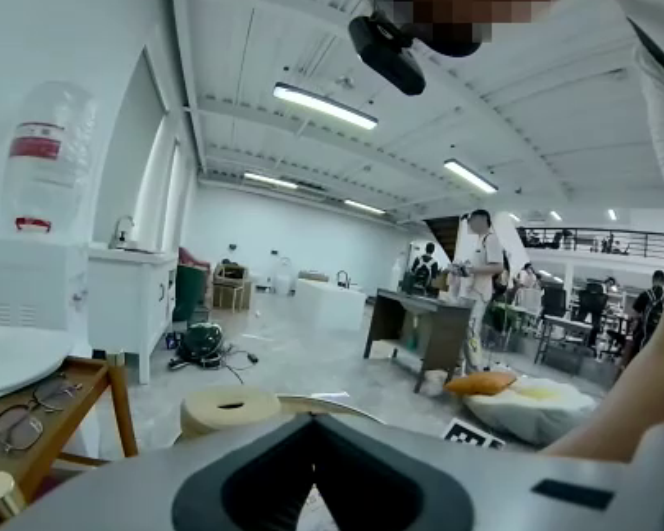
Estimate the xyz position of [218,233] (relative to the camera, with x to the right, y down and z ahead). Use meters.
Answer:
(-2.457, -0.735, 5.075)

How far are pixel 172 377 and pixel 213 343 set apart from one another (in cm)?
47.7

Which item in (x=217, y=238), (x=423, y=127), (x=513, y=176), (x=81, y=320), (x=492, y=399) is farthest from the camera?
(x=217, y=238)

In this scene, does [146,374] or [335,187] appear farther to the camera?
[335,187]

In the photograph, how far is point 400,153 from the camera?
417.1cm

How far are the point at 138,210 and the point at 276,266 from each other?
308.5 centimetres

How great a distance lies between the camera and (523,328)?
4308 mm

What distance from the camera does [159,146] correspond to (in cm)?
280.5

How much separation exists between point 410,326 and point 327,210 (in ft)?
11.886

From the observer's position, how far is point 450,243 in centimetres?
572.1

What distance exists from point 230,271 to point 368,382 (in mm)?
3145

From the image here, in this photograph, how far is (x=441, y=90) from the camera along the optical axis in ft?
7.313

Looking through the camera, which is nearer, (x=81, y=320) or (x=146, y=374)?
(x=81, y=320)

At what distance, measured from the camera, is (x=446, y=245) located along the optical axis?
5703 millimetres

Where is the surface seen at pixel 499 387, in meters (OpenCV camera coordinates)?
(1.287, 0.889, 1.568)

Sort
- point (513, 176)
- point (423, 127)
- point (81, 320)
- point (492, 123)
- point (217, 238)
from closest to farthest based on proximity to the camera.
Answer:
point (81, 320), point (492, 123), point (423, 127), point (513, 176), point (217, 238)

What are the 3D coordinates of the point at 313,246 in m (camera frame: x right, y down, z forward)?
(-0.399, -0.425, 5.506)

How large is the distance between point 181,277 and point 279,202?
3310 mm

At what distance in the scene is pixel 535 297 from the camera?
4.181 m

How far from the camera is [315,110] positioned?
328.6 cm

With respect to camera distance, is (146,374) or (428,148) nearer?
(146,374)

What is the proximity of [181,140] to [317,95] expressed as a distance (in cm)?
258.8

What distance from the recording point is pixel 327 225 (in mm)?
5518
